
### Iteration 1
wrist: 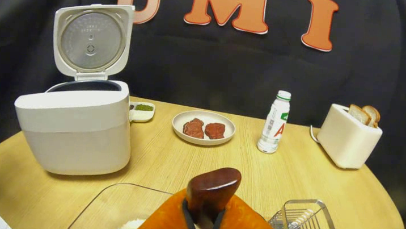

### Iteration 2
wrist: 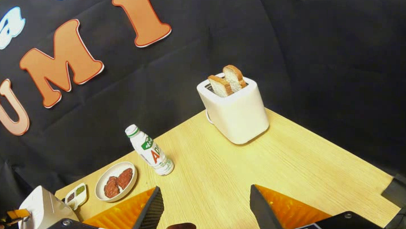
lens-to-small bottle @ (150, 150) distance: 45 cm
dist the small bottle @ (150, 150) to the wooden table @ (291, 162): 34 cm
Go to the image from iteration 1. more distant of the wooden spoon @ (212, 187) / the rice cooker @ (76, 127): the rice cooker
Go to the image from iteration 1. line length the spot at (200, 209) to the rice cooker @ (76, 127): 25 cm
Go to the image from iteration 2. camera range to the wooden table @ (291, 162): 33 cm
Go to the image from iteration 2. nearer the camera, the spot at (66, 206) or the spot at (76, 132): the spot at (66, 206)
